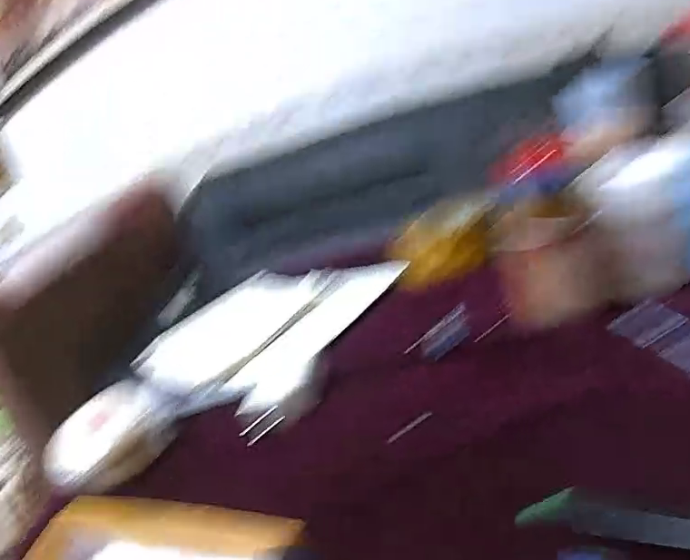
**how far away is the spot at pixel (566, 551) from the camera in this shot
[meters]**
0.23 m

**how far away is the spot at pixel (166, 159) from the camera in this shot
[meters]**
2.01 m

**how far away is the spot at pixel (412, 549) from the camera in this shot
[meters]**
0.27 m

